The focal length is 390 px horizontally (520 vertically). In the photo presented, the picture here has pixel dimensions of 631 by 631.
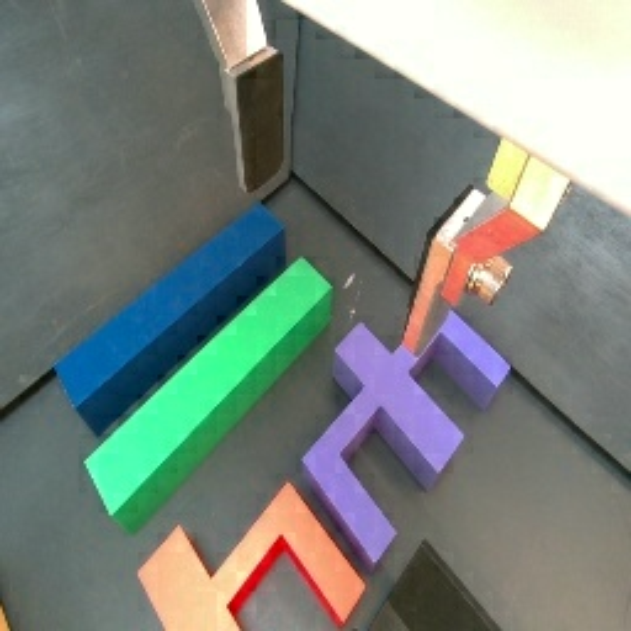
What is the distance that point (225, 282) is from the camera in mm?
327

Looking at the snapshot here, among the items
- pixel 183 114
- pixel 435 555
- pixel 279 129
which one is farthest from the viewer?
pixel 183 114

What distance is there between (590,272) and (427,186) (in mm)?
139

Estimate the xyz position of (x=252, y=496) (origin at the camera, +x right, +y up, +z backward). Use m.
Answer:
(-0.040, -0.096, -0.277)

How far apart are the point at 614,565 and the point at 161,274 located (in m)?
0.39

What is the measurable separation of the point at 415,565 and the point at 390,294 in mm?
186

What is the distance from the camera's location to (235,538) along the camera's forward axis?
26.4cm

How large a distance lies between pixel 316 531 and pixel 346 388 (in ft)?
0.32

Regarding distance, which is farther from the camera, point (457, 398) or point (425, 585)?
point (457, 398)

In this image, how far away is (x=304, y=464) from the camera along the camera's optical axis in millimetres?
260

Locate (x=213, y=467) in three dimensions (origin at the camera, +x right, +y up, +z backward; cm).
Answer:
(-7.1, -8.3, -28.7)

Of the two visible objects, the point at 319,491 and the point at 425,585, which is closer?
the point at 425,585

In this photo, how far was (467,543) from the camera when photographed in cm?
26.3

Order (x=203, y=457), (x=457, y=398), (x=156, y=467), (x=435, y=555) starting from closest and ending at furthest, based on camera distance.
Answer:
(x=435, y=555)
(x=156, y=467)
(x=203, y=457)
(x=457, y=398)

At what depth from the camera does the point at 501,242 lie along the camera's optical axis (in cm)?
10.1

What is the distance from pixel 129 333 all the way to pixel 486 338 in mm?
293

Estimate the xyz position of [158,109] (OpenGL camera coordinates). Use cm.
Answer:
(-13.7, 14.4, -35.2)

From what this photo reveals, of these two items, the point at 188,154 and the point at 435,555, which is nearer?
the point at 435,555

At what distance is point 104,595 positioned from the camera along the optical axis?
0.811ft

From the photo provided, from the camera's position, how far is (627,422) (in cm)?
27.8

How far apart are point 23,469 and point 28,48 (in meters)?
0.24

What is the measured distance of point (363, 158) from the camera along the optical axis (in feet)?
1.27

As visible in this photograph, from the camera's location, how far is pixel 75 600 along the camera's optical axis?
24.6 centimetres
